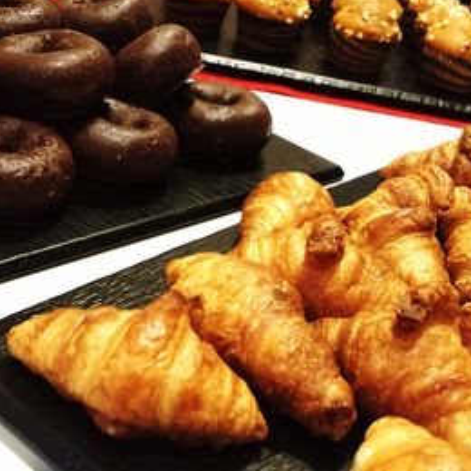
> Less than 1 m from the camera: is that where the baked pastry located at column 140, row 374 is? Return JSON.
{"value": true}
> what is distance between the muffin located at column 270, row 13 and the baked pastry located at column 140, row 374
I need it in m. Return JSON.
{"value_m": 0.556}
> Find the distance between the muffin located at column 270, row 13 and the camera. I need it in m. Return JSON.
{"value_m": 1.016}
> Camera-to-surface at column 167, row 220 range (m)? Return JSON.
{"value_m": 0.712}
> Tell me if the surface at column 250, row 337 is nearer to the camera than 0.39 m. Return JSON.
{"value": false}
